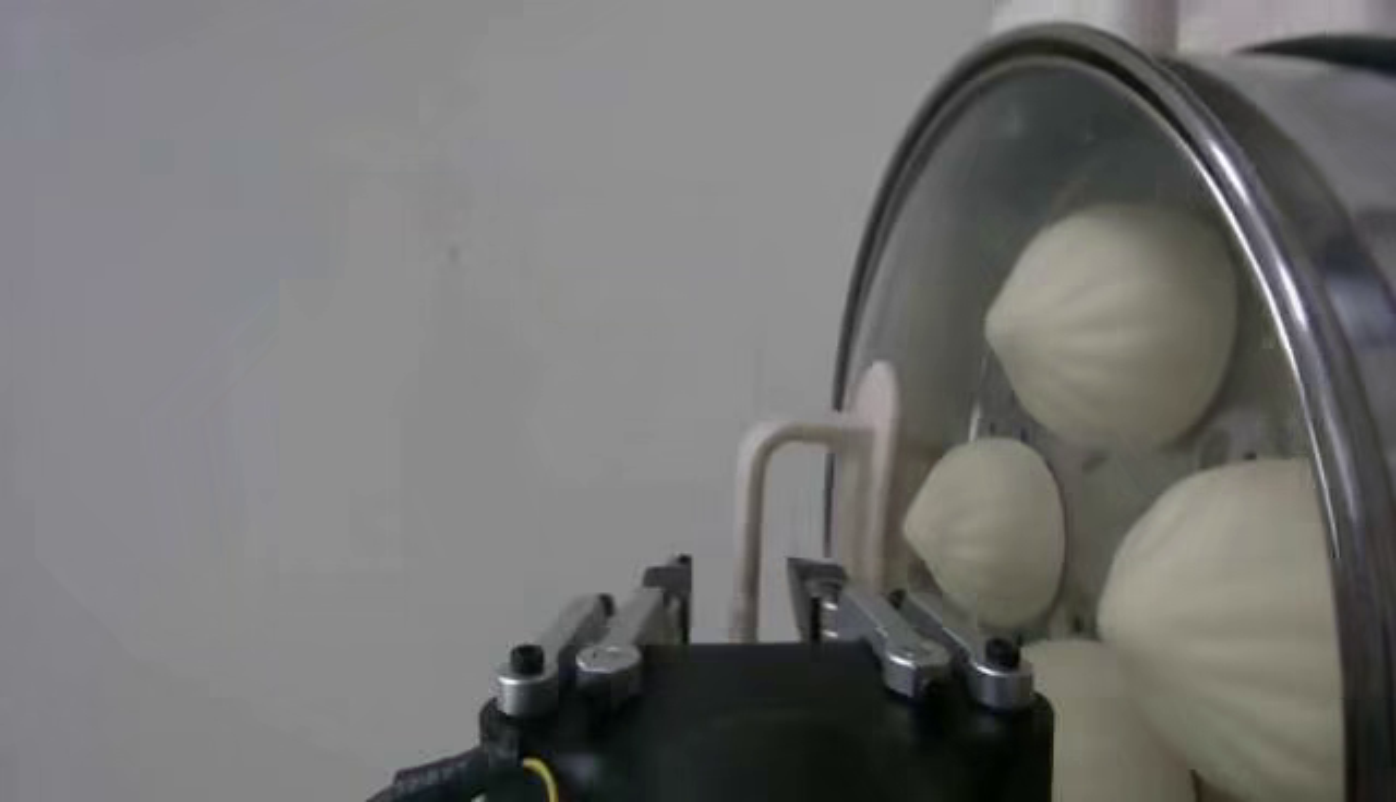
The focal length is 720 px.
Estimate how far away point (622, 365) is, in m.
0.51
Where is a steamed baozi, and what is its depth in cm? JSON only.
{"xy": [982, 528], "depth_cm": 27.9}
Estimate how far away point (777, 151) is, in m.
0.51
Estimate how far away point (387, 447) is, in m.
0.51
